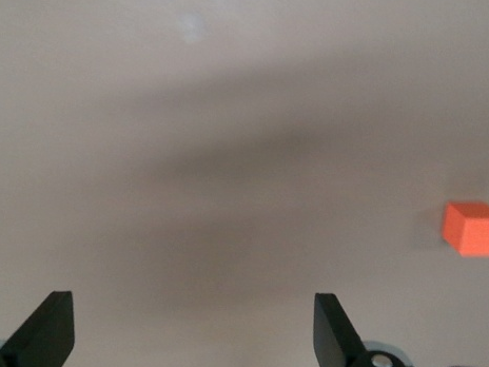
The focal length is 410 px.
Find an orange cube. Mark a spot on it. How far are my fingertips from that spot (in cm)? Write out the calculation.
Where the fingertips would meet: at (195, 301), depth ≈ 16.4 cm
Orange cube: at (473, 228), depth ≈ 48.1 cm
Ahead = object depth − fingertip depth = 48.1 − 16.4 = 31.7 cm
Right of the fingertips ≈ 31.0 cm
Down from the fingertips ≈ 3.5 cm
Straight-line distance = √(ahead² + right² + down²) = √(31.7² + 31.0² + 3.5²) = 44.5 cm
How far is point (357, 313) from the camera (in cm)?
57.8
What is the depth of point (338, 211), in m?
0.53
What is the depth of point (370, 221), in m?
0.54
